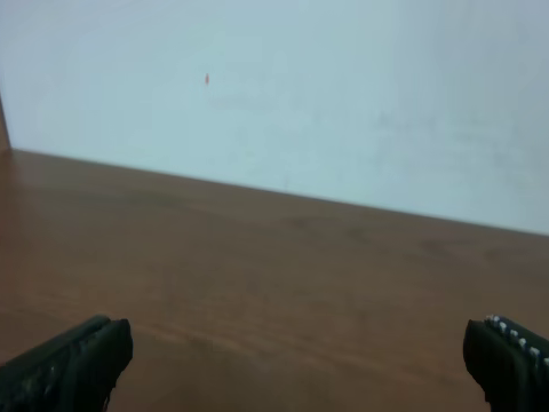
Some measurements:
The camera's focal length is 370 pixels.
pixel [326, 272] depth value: 17 inches.
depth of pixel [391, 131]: 22 inches.
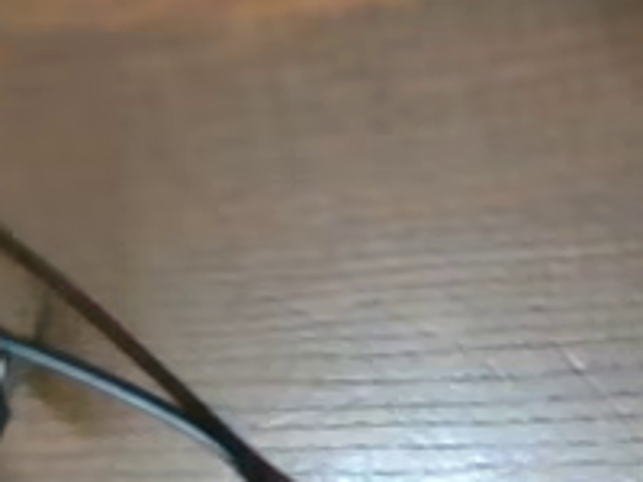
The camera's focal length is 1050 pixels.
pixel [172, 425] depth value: 10 inches.
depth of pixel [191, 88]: 9 inches.
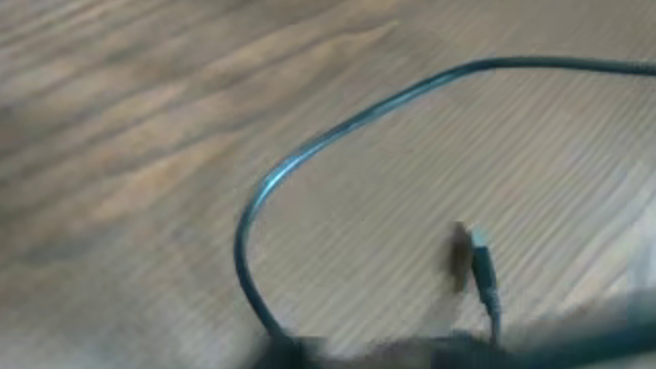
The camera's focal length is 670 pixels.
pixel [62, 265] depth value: 10 inches.
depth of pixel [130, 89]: 11 inches.
